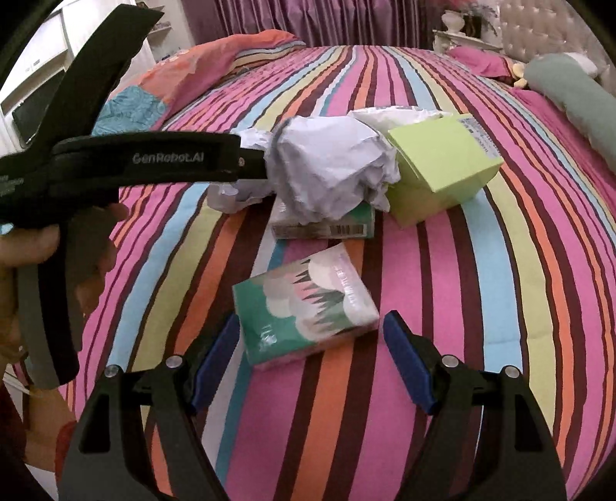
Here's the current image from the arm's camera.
### Using depth, how far is point (208,395) from point (188,337) in centimeters?
about 8.2 cm

### between point (208,395) and point (177,235) which is further from camera
point (177,235)

### Between point (389,103) and point (274,162), what's closest to the camera?
point (274,162)

### checking depth order, point (205,421) or point (188,337) nearer the camera?
point (205,421)

### Camera-to-point (360,405) range in centimeters?
about 10.1 cm

### distance from point (360,405) to point (274,162) in centimeters?
about 13.1 cm

